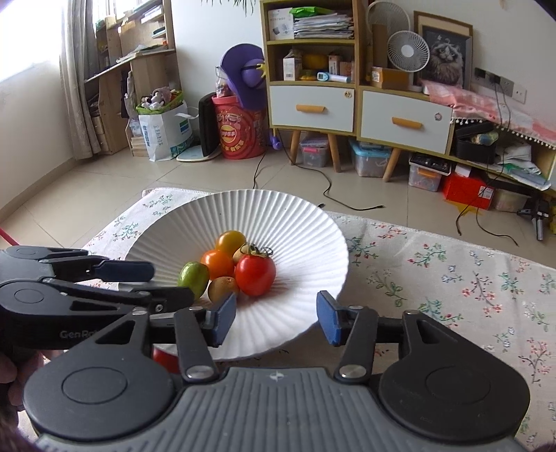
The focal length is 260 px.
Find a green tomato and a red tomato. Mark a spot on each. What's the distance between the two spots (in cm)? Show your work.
Green tomato: pixel (194, 275), depth ≈ 20.2 cm
Red tomato: pixel (255, 272), depth ≈ 20.4 cm
Offset in the image plane ≈ 5.1 cm
Depth offset = 20.4 - 20.2 = 0.2 cm
Distance = √(offset in the image plane² + depth offset²) = √(5.1² + 0.2²) = 5.1 cm
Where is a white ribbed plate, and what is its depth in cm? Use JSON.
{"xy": [308, 243], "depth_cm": 24.1}
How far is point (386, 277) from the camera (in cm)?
23.1
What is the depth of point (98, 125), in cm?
154.4
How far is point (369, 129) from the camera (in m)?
0.893
